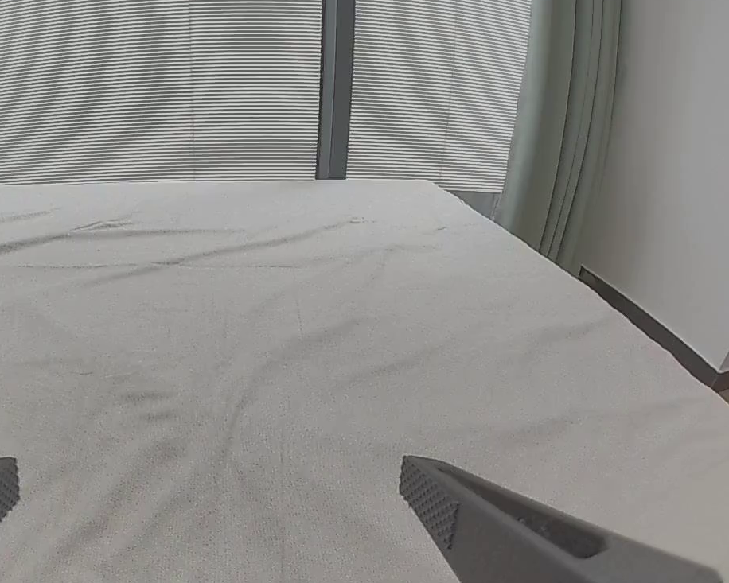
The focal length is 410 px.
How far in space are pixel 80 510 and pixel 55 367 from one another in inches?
8.71

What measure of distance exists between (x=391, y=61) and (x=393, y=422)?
128.3 centimetres

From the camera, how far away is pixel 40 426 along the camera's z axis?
0.339m

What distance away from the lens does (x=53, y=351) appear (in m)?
0.436

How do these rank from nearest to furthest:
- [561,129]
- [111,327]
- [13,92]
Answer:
[111,327]
[13,92]
[561,129]

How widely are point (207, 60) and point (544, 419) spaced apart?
139.7 centimetres

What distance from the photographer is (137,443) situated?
362mm

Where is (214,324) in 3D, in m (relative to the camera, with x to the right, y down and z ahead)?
(-0.212, 0.050, 0.570)

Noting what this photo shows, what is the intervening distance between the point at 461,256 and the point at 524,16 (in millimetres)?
1126

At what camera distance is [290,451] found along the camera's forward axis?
40.2 centimetres

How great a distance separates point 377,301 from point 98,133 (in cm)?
120.6

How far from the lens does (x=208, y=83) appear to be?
1.264 m

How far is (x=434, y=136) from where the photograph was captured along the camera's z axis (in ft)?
5.000

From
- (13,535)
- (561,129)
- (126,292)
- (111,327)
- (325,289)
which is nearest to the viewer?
(13,535)

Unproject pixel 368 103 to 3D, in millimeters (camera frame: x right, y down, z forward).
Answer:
(41, -647, 1397)

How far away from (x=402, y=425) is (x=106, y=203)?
0.965 m

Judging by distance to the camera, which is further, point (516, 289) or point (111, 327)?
point (516, 289)

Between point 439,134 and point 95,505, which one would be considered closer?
point 95,505

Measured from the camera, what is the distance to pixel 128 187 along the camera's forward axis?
1103mm

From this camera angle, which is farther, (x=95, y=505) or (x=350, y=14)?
(x=350, y=14)

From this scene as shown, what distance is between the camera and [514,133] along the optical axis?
1.555m

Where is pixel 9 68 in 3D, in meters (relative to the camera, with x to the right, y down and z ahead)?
(-1.190, -0.807, 0.951)

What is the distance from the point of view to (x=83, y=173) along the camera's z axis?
122.2 centimetres
